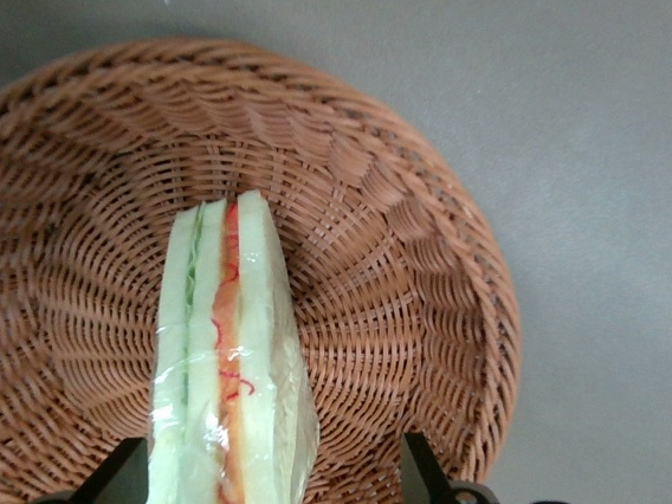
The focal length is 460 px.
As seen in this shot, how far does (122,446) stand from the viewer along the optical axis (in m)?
0.13

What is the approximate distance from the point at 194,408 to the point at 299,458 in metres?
0.05

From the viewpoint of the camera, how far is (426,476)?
114mm

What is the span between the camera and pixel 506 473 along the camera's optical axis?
0.28 m

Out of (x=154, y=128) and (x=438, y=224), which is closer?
(x=438, y=224)

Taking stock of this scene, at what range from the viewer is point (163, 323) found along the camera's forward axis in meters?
0.18

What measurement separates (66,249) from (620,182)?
287mm

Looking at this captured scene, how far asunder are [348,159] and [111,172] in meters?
0.12

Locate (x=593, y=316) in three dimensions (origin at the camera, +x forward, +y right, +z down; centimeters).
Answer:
(25.0, 14.3, 3.6)

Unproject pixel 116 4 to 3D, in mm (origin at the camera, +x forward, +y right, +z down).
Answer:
(220, -104, -117)

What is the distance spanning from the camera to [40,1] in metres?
0.22

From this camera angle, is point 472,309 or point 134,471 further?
point 472,309

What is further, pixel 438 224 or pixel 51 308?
pixel 51 308

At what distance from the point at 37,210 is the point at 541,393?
29.1cm

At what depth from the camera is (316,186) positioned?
8.80 inches

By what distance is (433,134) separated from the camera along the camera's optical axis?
0.749 ft

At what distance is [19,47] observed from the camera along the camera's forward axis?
228 mm

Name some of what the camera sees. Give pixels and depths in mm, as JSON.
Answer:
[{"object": "basket", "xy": [407, 283], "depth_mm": 237}]
